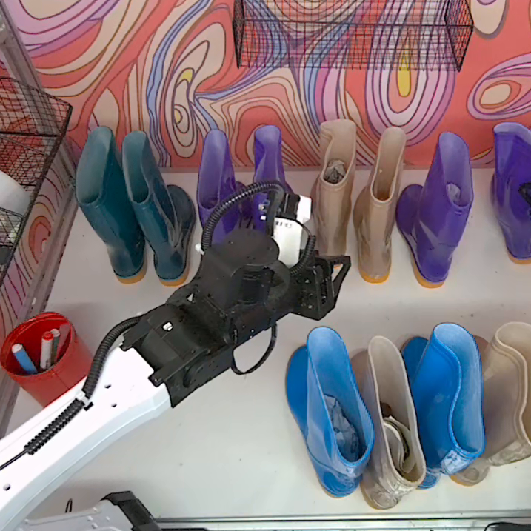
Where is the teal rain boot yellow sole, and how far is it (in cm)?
(109, 207), 83.4 cm
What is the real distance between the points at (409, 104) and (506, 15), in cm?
25.0
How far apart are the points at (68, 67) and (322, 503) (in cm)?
90.2
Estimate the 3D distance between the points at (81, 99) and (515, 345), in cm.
94.2
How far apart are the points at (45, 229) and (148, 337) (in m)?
0.774
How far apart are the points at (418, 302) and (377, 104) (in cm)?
42.4
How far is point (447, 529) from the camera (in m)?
0.785
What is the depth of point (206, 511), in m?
0.785
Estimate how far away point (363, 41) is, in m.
1.031
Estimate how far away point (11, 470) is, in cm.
41.6
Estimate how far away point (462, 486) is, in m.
0.807
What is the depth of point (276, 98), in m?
1.138
